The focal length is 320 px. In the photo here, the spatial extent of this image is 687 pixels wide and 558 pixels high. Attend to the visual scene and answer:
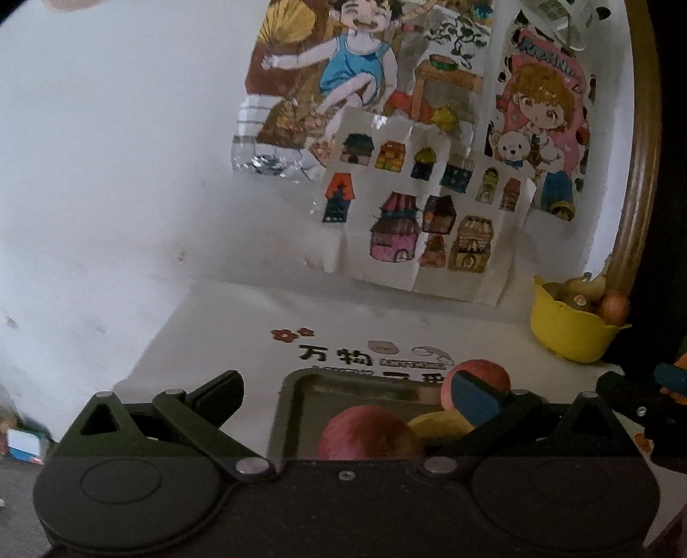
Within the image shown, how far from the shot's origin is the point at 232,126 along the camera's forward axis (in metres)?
0.417

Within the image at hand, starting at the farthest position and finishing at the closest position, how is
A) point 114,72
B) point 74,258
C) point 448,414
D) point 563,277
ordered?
point 563,277, point 74,258, point 114,72, point 448,414

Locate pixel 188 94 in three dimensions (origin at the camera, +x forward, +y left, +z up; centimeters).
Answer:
(38.7, 24.8, 31.5)

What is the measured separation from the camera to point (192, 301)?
1.353 feet

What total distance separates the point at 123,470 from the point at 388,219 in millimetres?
489

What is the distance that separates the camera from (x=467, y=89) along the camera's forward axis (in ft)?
1.404

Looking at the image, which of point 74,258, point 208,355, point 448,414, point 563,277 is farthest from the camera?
point 563,277

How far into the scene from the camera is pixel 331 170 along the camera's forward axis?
460 millimetres

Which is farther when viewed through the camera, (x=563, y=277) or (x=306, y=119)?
(x=563, y=277)

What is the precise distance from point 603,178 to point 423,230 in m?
0.473

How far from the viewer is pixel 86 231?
0.438 meters

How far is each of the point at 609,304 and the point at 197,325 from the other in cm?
61.3

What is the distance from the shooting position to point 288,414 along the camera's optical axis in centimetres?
24.1

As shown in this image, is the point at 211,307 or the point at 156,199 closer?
the point at 211,307

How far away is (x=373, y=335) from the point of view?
437 mm

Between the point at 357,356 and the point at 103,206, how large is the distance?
19.57 inches

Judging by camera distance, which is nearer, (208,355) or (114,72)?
(208,355)

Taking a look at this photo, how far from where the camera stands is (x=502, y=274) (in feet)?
1.817

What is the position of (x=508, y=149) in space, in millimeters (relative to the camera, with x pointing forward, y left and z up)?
(472, -285, 257)

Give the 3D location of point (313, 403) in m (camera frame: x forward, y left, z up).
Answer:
(0.281, 0.030, -0.099)

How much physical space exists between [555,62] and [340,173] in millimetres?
515

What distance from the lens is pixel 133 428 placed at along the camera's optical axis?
6.5cm

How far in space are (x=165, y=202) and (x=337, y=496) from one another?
0.525m
